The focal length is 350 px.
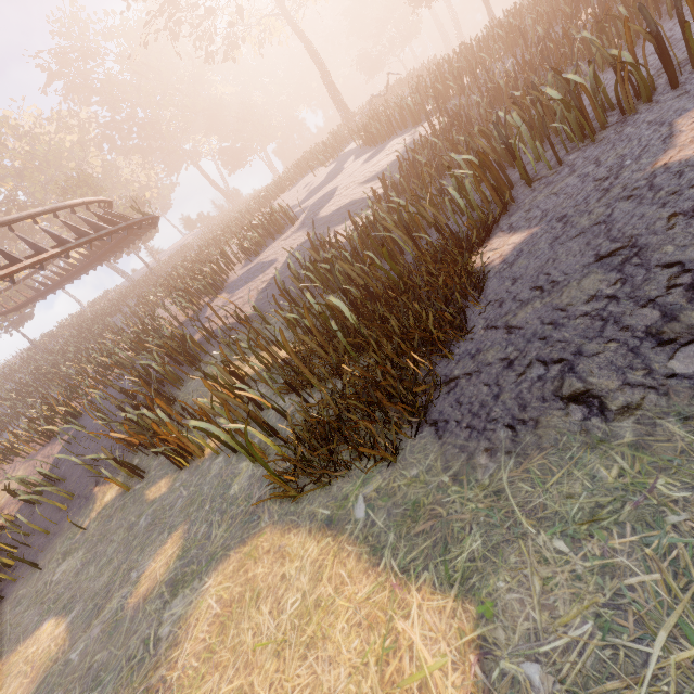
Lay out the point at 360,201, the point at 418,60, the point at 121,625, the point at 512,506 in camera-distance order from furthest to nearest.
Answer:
the point at 418,60 > the point at 360,201 > the point at 121,625 > the point at 512,506

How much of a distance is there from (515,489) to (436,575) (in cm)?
66

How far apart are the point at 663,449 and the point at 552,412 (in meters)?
0.60

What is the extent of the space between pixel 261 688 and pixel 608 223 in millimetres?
4726

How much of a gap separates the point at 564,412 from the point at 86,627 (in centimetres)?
592

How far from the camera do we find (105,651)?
3.61 meters

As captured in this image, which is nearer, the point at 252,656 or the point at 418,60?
the point at 252,656

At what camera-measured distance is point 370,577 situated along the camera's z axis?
2217 mm

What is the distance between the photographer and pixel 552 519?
1.77 m

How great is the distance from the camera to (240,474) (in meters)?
4.72

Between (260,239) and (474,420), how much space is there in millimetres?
14818

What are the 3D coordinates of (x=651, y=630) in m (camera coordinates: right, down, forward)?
(1.12, 1.05, 1.28)

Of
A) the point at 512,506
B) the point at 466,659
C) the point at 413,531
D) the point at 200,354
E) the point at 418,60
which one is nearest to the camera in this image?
the point at 466,659

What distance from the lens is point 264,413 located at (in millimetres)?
5906

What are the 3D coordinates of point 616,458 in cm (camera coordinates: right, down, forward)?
(139, 57, 179)

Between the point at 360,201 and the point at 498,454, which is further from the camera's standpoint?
the point at 360,201

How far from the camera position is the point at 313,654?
2076 millimetres

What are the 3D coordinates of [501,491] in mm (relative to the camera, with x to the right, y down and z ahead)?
(921, 863, 2068)

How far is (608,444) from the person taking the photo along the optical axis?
1871 mm

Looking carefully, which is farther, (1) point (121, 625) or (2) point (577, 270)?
(1) point (121, 625)

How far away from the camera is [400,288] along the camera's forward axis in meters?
5.28

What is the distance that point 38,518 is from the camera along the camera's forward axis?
336 inches

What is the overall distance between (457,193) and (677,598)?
5.75 metres
